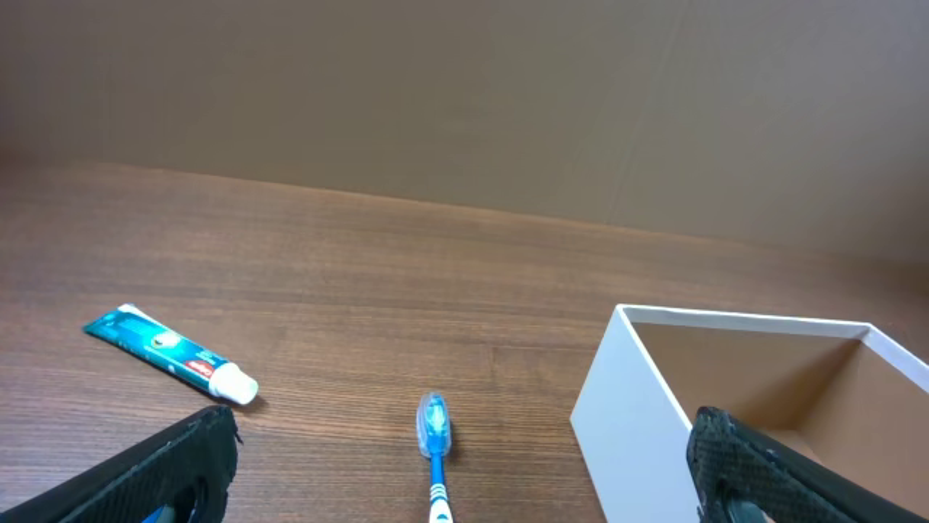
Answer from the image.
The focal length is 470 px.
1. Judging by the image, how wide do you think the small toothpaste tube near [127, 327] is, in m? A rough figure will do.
0.02 metres
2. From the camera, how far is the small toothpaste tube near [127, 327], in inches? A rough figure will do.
13 inches
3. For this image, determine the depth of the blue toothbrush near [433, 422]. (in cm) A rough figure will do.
29 centimetres
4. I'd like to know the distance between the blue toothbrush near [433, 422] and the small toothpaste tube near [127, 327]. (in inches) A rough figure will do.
9 inches
